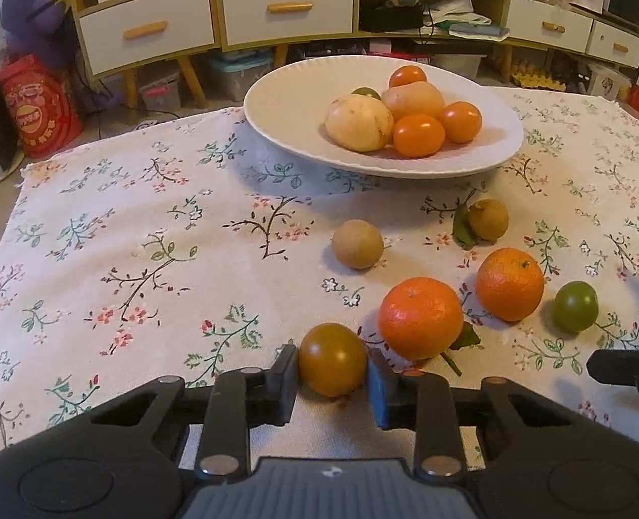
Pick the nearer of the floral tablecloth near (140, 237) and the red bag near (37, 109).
It looks like the floral tablecloth is nearer.
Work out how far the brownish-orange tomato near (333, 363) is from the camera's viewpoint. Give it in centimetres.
Estimated at 13.9 centimetres.
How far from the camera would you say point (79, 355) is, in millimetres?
165 millimetres from the camera.
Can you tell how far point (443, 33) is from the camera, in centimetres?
Somewhere near 96.9 centimetres.
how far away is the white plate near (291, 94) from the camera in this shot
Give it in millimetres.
Roughly 293 millimetres.
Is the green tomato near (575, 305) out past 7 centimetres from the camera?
yes
